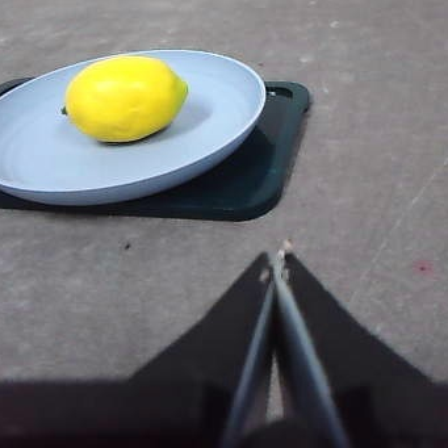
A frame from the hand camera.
To get the yellow lemon centred in the shot as soon as possible, should the camera turn right or left? left
Would a gripper nudging the yellow lemon straight to the image's vertical midline push it left or right? right
